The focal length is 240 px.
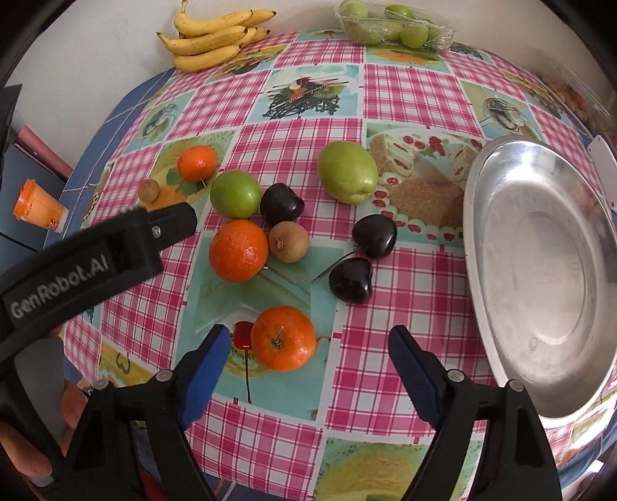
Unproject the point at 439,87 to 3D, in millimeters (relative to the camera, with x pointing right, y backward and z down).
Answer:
(150, -180, -202)

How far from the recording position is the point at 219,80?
10.18 inches

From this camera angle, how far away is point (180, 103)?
0.263 meters

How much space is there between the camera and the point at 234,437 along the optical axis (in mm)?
126

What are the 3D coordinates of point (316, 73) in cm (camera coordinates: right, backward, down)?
(1.1, -21.7, -23.2)

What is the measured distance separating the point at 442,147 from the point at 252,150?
0.168 m

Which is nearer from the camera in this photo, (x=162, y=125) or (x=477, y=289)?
(x=477, y=289)

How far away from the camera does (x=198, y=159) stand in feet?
0.565

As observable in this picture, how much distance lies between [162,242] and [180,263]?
0.322 ft

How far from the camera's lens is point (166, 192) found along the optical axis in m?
0.206

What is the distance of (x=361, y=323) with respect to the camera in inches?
5.41

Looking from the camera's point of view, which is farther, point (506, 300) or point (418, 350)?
point (506, 300)

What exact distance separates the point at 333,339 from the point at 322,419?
53 millimetres

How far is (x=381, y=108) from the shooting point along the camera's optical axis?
18.3 centimetres

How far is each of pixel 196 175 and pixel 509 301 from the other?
0.264 meters

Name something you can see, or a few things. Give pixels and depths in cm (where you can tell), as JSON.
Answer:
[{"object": "kiwi", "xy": [289, 242], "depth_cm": 13.7}, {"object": "empty metal bowl", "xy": [548, 339]}]

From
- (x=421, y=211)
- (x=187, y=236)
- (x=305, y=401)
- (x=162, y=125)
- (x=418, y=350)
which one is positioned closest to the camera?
(x=418, y=350)

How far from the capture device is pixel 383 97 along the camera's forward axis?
7.39 inches
